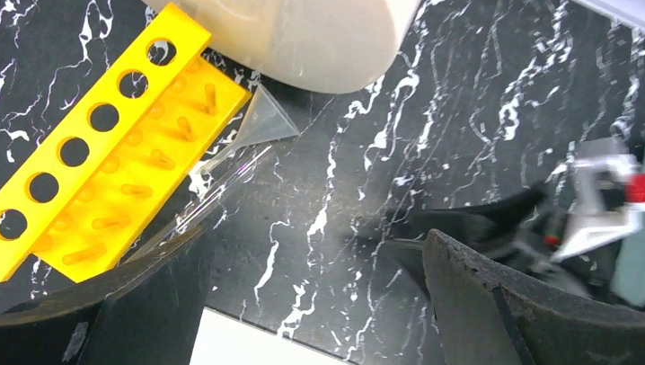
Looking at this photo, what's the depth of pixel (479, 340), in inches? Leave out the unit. 3.8
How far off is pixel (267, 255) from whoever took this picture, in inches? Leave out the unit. 15.0
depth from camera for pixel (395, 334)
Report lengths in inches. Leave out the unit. 15.9
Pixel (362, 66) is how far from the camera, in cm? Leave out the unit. 26.9
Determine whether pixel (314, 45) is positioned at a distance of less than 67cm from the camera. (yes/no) yes
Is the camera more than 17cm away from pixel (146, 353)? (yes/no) no
